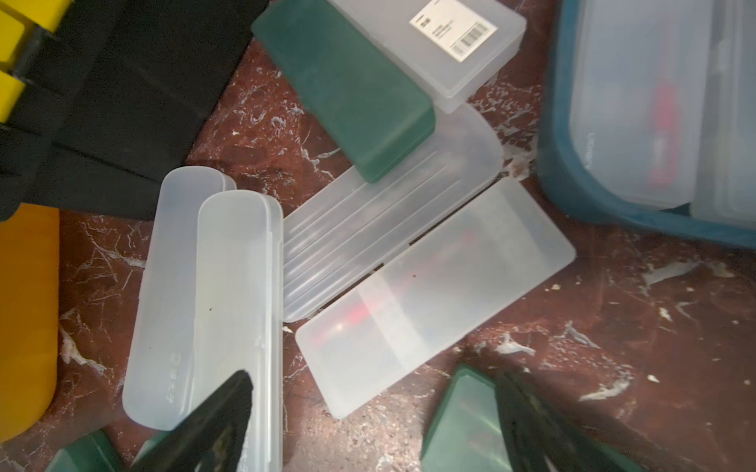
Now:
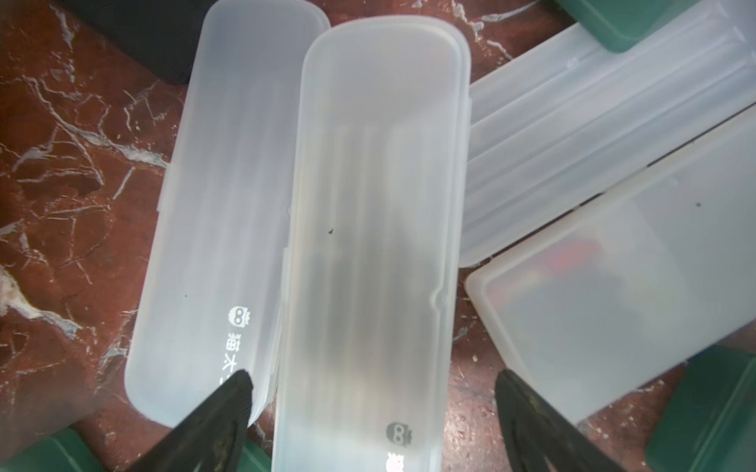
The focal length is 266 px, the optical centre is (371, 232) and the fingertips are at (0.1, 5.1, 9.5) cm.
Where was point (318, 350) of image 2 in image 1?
[208, 377]
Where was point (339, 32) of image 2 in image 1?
[211, 201]
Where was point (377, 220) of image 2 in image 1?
[230, 302]
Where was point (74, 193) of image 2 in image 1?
[103, 288]
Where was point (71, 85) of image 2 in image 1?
[101, 224]
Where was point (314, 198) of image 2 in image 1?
[205, 290]
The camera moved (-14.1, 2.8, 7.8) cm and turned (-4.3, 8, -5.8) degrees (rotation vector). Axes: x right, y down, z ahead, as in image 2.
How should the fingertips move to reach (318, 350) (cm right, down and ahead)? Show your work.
Same point in image 1: (208, 377)
Lens distortion: small
Without the rotation = (208, 377) rotated by (4.3, -8, 5.8) degrees = (145, 346)
Shift in x = 145 − 318 = -173 px
Pixels from centre = 145 − 371 = -226 px
Depth = (focal length × move right − pixels from centre × move ahead) / shift = (266 × (-14.1) − (-226) × 7.8) / (-173) = (-3750.6 − (-1762.8)) / (-173) = -1987.8 / (-173) = 11.5 cm
Right of the camera ≈ -2.3 cm
Down from the camera ≈ 4.8 cm
From the fingertips = (right, down, depth) − fingertips = (-2.3, 4.8, 11.5) − (0.1, 5.1, 9.5) = (-2.4, -0.3, 2.0) cm
If I closed now, would that point be between the fingertips? no
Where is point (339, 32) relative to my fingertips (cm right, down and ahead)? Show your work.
Same point in image 1: (211, 201)
Lens distortion: small
Without the rotation = (211, 201) rotated by (4.3, -8, 5.8) degrees = (158, 156)
Shift in x = 158 − 339 = -181 px
Pixels from centre = 158 − 371 = -213 px
Depth = (focal length × move right − pixels from centre × move ahead) / shift = (266 × (-14.1) − (-213) × 7.8) / (-181) = (-3750.6 − (-1661.4)) / (-181) = -2089.2 / (-181) = 11.5 cm
Right of the camera ≈ -1.4 cm
Down from the camera ≈ -8.1 cm
From the fingertips = (right, down, depth) − fingertips = (-1.4, -8.1, 11.5) − (0.1, 5.1, 9.5) = (-1.5, -13.2, 2.0) cm
If I closed now, would that point be between the fingertips? no
